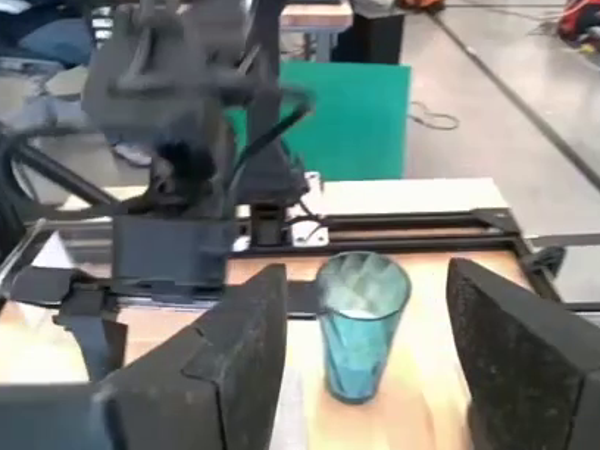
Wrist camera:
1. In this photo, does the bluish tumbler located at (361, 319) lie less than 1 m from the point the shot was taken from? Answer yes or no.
Yes
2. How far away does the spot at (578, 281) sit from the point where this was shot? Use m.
1.83 m.
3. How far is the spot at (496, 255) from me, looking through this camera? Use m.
Approximately 0.71 m.
